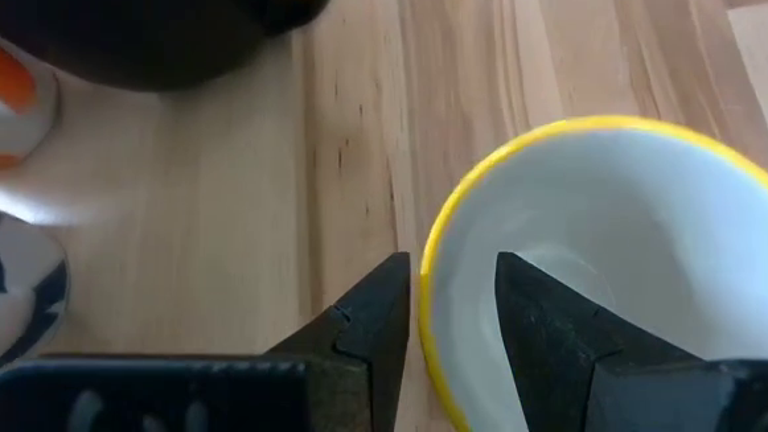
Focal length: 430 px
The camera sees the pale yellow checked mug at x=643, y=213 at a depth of 0.11m.
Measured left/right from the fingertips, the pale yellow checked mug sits 0.05m right.
